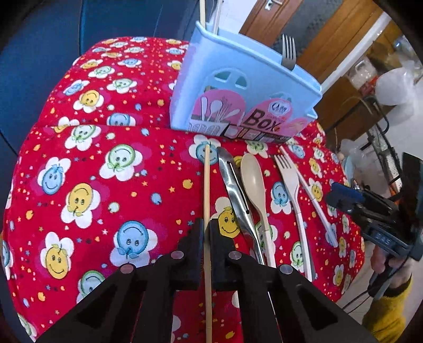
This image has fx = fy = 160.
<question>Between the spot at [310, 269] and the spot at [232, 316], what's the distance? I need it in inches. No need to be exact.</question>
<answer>4 inches.</answer>
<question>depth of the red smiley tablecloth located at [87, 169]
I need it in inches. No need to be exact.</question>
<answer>5 inches.</answer>
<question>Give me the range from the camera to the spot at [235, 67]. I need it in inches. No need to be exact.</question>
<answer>4 inches.</answer>
